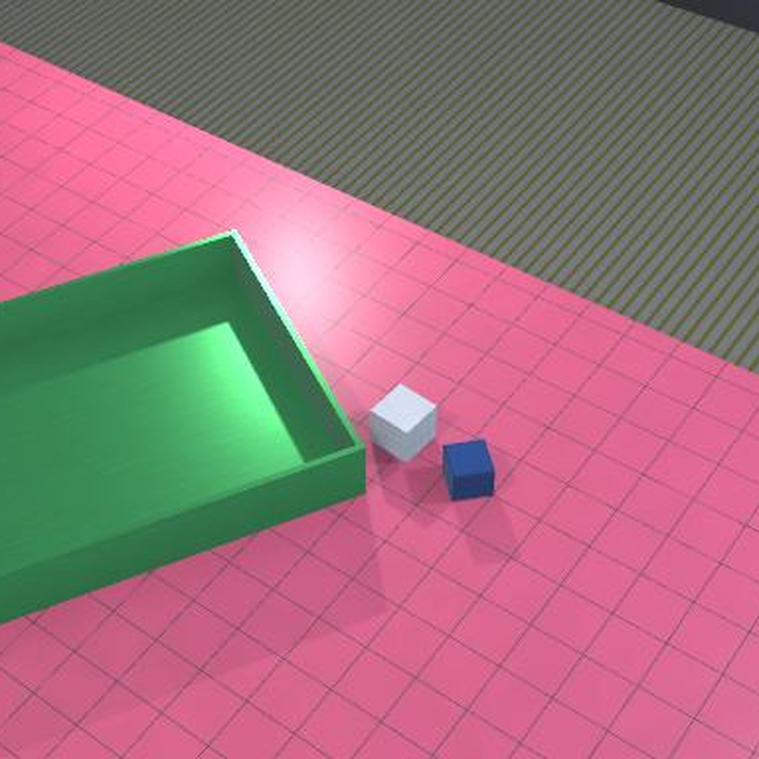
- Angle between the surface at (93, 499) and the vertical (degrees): 90
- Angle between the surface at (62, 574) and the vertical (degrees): 0
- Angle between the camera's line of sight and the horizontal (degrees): 47
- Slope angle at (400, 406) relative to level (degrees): 0
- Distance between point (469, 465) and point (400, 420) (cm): 6.8
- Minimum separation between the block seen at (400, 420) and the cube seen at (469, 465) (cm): 2.6
